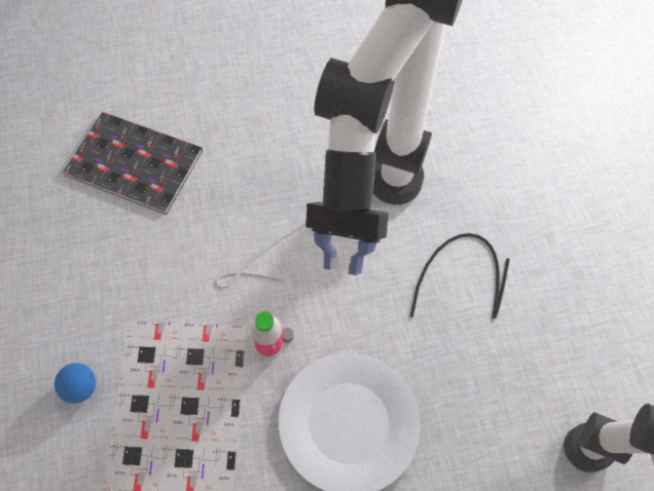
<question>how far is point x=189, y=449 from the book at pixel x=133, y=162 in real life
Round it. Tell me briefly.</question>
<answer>Just about 22 in.</answer>
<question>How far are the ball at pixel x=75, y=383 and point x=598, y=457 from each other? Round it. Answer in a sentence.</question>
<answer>The distance is about 33 in.</answer>
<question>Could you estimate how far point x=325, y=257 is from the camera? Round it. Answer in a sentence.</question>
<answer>Its depth is about 39 in.</answer>
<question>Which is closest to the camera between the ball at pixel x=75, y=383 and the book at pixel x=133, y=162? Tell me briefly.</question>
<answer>The ball, it seems.</answer>
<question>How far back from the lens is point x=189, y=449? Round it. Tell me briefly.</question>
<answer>Estimated at 46 in.</answer>
